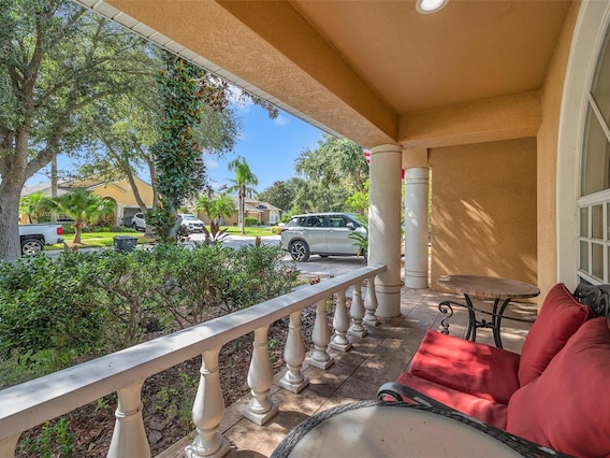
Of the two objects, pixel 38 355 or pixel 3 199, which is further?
pixel 3 199

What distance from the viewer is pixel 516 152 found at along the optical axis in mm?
4356

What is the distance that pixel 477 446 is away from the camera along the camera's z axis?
0.83 m

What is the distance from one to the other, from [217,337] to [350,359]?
5.09 ft

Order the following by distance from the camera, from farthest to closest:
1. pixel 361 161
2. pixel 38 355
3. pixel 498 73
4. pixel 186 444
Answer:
1. pixel 361 161
2. pixel 498 73
3. pixel 38 355
4. pixel 186 444

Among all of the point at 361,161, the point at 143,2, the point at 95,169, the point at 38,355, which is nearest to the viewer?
the point at 143,2

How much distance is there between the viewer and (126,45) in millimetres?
6040

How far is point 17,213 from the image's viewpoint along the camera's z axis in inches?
256

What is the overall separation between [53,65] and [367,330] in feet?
26.0

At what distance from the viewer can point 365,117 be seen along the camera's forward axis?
257 cm

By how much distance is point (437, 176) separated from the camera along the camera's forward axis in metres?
4.97

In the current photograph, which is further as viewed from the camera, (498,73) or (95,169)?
(95,169)

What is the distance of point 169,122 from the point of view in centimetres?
380

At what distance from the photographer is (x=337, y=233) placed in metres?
8.46

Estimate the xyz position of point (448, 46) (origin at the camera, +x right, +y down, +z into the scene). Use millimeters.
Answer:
(993, -1263, 2068)

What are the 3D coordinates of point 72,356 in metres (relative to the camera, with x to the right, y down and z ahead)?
(-1.70, 0.93, 2.11)

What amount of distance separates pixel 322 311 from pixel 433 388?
964 mm

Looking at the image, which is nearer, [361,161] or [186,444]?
[186,444]

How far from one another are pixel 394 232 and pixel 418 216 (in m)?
2.36

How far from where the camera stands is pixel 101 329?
88.5 inches

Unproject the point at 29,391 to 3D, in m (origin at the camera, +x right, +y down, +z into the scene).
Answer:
(-0.74, 0.44, 0.78)

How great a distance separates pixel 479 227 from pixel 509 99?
7.55 feet

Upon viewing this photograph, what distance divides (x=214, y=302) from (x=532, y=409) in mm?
2674
